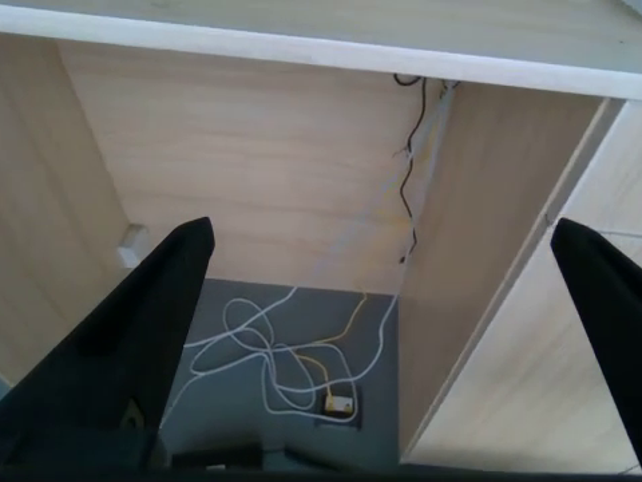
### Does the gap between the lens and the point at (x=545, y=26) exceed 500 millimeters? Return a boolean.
false

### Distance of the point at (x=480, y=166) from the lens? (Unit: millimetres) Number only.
626

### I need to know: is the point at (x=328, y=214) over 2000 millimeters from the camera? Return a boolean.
false

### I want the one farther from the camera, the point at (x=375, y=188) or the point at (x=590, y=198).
point at (x=375, y=188)

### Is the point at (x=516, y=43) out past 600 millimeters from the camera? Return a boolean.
false

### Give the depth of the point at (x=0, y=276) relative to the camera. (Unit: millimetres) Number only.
758

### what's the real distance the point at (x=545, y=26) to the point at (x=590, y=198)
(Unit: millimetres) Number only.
157

